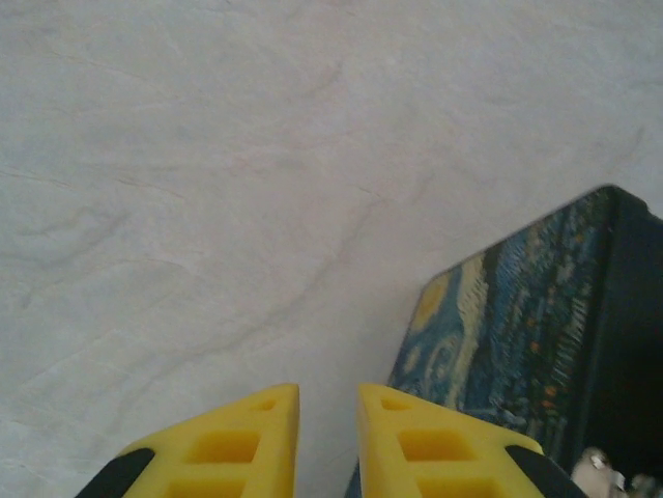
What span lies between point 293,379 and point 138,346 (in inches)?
4.24

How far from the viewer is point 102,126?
12.57 inches

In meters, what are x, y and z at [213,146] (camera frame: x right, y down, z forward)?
(-0.092, -0.085, 0.334)

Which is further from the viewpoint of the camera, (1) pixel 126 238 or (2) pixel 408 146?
(2) pixel 408 146

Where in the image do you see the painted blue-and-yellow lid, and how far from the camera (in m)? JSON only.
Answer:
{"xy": [487, 332], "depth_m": 0.202}

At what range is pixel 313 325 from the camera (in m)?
0.30

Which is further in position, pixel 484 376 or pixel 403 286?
pixel 403 286

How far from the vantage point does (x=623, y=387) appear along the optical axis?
0.14 meters

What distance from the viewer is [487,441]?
6.4cm

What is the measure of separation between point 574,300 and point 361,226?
0.20 meters

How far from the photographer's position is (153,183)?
31.3 centimetres

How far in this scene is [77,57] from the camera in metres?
0.34

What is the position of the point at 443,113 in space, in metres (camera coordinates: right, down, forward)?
(0.116, -0.134, 0.399)

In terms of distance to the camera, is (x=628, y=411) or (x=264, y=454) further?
(x=628, y=411)

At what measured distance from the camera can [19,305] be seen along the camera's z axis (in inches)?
10.44

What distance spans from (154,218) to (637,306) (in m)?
0.29

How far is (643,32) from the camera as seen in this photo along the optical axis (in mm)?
517

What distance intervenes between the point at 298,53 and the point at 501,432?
1.279 ft
